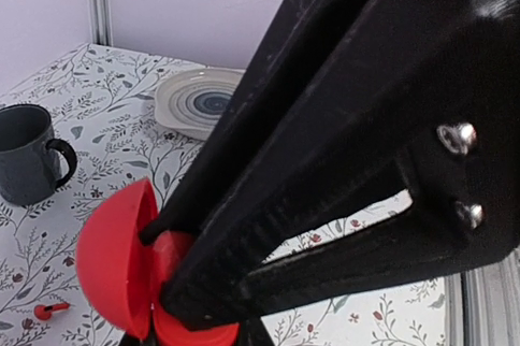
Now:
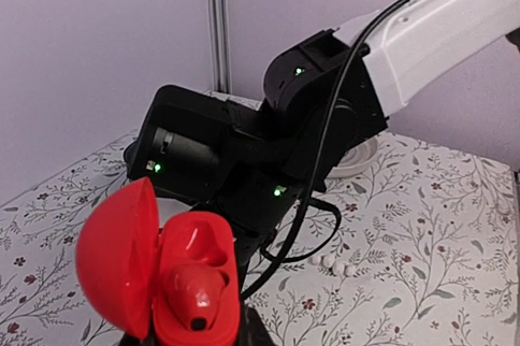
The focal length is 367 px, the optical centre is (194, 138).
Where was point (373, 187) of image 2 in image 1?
hidden
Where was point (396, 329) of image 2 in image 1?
[310, 327]
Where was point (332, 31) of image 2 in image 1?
moved
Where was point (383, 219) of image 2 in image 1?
hidden
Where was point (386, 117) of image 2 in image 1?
moved
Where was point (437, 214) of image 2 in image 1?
hidden
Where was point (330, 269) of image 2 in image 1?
hidden
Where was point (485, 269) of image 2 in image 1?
hidden
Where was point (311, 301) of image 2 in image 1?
hidden
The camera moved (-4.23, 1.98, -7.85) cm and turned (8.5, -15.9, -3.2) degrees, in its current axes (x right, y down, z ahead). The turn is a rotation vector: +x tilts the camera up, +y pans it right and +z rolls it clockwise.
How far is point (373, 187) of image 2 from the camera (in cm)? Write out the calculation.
Match in image 1: hidden, so can't triangulate
Estimated depth ≈ 50.8 cm
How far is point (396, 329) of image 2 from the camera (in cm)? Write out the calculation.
Match in image 1: (310, 327)
Lens distortion: too large to triangulate
Estimated depth ≈ 29.8 cm
